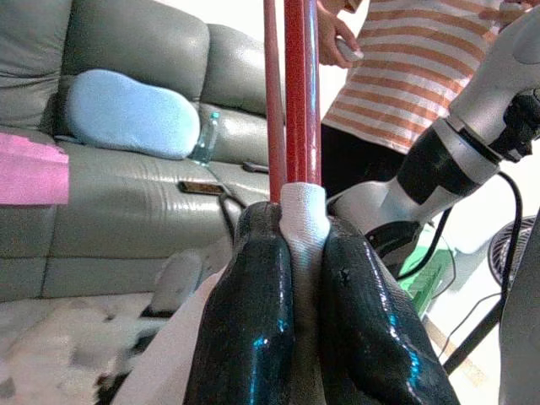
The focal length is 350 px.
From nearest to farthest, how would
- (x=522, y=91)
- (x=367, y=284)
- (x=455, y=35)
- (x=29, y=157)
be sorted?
1. (x=367, y=284)
2. (x=522, y=91)
3. (x=455, y=35)
4. (x=29, y=157)

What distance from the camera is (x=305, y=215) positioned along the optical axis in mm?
79

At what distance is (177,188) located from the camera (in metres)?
1.087

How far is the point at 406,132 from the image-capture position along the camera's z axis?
31.92 inches

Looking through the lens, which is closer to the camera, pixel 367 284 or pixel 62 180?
pixel 367 284

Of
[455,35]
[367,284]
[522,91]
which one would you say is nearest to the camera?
[367,284]

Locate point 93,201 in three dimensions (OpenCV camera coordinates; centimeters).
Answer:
(-48.2, 0.1, 90.5)

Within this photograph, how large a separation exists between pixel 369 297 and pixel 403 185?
0.268 metres

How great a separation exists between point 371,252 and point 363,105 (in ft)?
2.818

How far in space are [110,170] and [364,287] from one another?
3.555 ft

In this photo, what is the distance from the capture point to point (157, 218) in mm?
1001

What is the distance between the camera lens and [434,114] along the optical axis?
0.797 meters

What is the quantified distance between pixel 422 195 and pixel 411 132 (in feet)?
1.890

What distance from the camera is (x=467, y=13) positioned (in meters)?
0.753

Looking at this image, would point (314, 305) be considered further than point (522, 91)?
No

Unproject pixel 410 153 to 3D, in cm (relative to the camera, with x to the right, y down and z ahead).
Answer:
(12.5, -4.3, 30.8)

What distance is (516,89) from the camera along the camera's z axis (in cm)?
25.0

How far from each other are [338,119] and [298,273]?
0.880 metres

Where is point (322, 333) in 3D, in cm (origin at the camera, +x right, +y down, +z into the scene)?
(1.0, 2.8, 7.1)

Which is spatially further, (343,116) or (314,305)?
(343,116)

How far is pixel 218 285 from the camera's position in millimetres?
69

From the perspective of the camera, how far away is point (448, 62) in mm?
773

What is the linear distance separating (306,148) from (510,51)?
25.9 cm
